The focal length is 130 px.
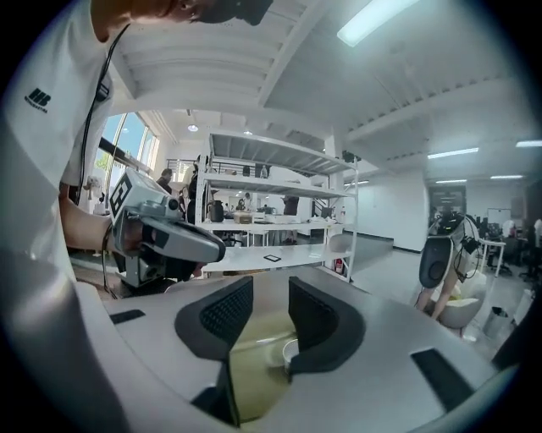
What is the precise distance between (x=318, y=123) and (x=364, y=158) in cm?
175.8

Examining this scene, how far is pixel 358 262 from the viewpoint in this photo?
2.719 metres

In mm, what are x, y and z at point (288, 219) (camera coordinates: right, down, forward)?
(215, 42, 1410)

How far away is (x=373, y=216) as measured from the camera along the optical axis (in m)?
4.647

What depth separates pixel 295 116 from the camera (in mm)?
1877

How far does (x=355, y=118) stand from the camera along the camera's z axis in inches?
71.47

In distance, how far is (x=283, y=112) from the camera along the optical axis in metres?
1.793

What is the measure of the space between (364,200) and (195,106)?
258.85 inches

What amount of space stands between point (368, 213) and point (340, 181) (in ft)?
13.579

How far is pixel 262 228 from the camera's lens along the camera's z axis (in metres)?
1.214

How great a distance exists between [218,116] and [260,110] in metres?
6.126

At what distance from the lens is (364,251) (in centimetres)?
336.7

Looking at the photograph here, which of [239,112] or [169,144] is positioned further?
[169,144]

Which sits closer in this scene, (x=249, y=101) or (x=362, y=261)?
(x=249, y=101)

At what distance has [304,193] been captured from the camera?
5.653 ft

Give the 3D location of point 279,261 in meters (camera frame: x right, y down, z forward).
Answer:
(0.109, 0.499, 1.337)

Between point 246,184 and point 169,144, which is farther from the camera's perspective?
point 169,144
